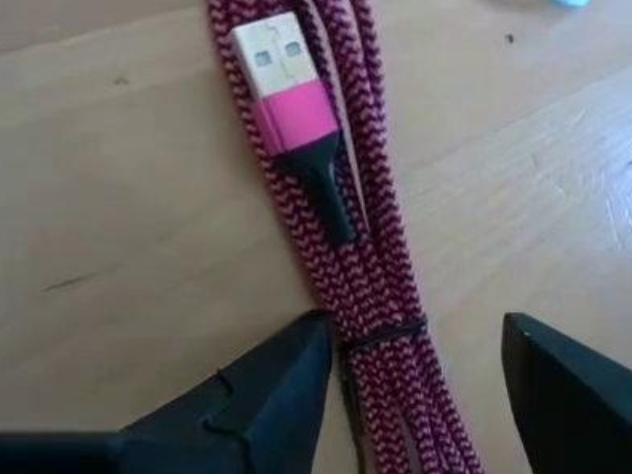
Is the point at (80,37) nearer to the camera than the point at (440,273), or the other way round? Reply in plain English.

That would be the point at (80,37).

Which one is more distant from the lens: the point at (248,393) or the point at (220,245)? Reply in plain English.

The point at (220,245).

What distance is the point at (119,0) from the camera at? Reply in plain English.

Looks like 9.5 cm.

